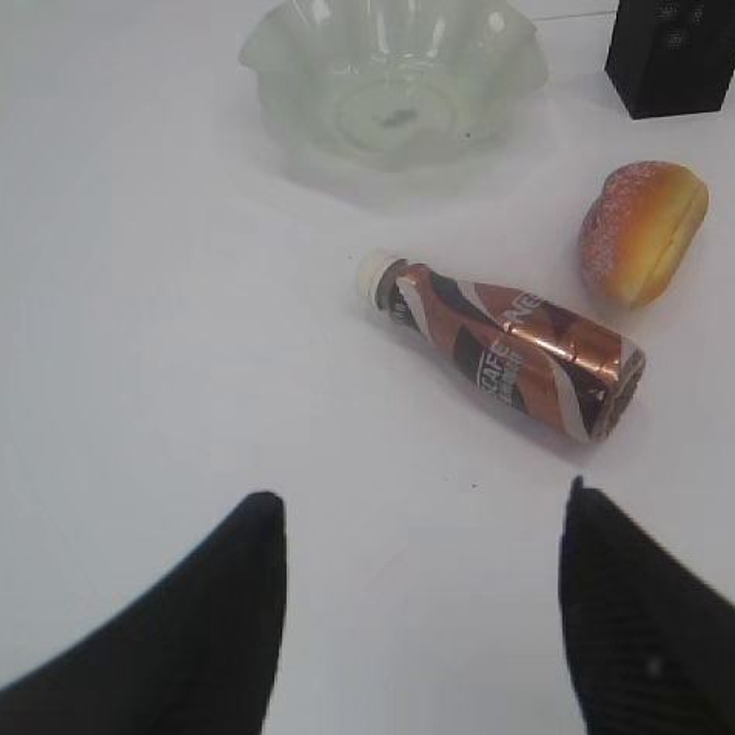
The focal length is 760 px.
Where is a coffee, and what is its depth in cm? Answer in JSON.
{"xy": [516, 345], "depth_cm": 38.1}
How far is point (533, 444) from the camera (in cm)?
40.5
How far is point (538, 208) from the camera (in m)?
0.52
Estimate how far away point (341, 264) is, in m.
0.49
